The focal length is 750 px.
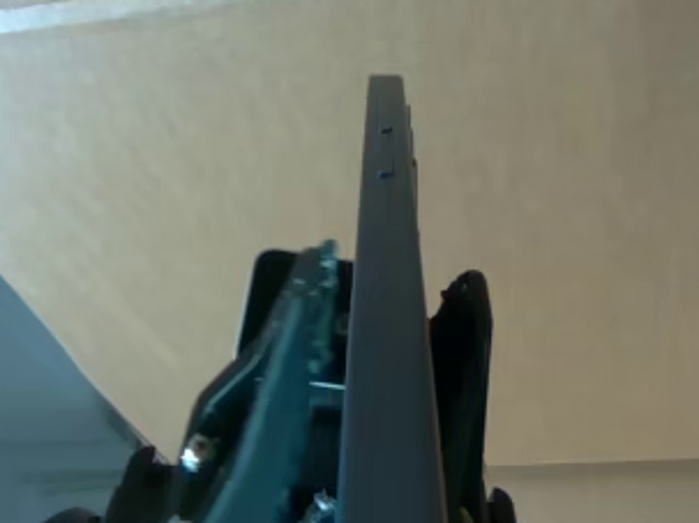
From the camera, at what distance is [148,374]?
2.479ft

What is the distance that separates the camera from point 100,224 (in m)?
0.582

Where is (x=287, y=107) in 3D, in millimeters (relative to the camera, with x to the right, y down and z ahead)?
(-38, -98, 483)

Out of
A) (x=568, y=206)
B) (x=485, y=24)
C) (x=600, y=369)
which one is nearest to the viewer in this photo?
(x=485, y=24)

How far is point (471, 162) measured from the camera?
0.513m

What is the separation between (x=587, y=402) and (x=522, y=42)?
0.463 m

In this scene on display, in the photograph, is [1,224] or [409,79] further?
[1,224]

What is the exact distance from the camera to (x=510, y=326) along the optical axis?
26.33 inches

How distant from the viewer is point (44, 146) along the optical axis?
1.711ft

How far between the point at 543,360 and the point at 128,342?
1.287ft

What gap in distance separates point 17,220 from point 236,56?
239 mm

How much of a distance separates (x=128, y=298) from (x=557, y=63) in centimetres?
40.7

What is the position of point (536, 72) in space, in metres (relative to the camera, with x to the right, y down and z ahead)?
(0.115, -0.116, 0.451)

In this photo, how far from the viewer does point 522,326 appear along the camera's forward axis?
66.8cm

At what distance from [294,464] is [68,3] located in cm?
38.6

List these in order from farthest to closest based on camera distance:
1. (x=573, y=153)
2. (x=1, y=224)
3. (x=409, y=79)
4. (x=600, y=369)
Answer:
(x=600, y=369) > (x=1, y=224) > (x=573, y=153) > (x=409, y=79)

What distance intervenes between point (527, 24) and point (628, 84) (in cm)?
8.0

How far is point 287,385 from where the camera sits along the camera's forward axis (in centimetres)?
12.2

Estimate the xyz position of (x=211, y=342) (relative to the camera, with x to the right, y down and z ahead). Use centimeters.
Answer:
(-12.6, 7.5, 70.4)

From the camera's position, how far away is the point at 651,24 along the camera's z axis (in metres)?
0.419

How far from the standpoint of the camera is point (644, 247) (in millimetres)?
573

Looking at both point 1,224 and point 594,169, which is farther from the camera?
point 1,224

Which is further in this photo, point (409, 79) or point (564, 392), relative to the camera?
point (564, 392)
